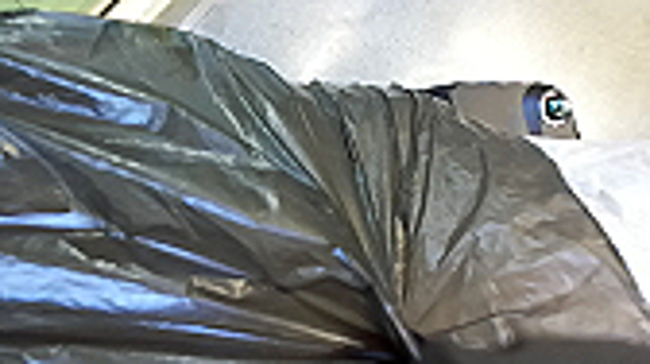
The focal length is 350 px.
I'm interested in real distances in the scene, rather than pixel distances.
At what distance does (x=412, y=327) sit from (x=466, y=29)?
0.95 metres

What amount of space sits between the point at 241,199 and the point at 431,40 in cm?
87.4

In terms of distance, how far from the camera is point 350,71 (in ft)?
2.79

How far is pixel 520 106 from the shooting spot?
0.54m

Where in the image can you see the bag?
(222,203)

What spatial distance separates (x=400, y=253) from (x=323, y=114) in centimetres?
6.5

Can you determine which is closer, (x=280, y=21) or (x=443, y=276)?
(x=443, y=276)

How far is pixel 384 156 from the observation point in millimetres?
139

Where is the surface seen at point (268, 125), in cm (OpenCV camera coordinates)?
(-2.2, -2.2, 13.9)

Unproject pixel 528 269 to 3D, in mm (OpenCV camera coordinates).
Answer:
(73, 31, 127)

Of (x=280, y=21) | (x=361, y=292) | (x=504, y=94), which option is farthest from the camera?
(x=280, y=21)

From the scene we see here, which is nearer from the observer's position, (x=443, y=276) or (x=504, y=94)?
(x=443, y=276)

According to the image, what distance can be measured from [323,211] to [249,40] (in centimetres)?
86.0

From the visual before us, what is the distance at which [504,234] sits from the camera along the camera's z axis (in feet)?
0.43

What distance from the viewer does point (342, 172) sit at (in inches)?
5.23

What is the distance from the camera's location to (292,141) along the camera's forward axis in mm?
134

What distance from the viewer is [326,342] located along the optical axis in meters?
0.12

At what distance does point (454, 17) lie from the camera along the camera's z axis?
0.89 metres
